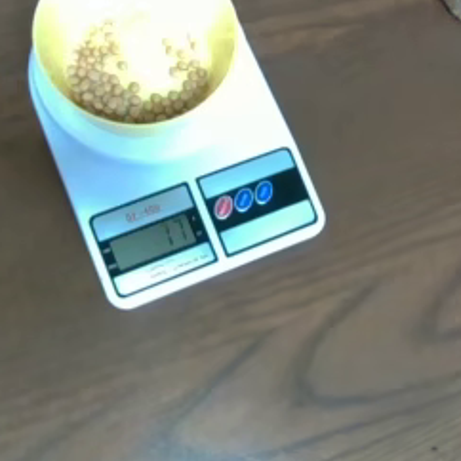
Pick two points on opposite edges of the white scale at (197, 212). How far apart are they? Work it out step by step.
Actual size ≈ 15.1 cm
Opposite edges: (65, 187), (276, 105)
Size in the image = √((276 − 65)² + (187 − 105)²) = 226 px
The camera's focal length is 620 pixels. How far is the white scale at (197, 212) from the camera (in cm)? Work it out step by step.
Depth = focal length × actual size / size in the image = 620 × 15.1 / 226 = 41.4 cm
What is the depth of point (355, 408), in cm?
39.6
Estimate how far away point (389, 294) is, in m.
0.417
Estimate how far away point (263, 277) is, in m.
0.412
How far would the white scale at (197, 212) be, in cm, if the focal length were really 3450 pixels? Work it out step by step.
Depth = focal length × actual size / size in the image = 3450 × 15.1 / 226 = 230.5 cm
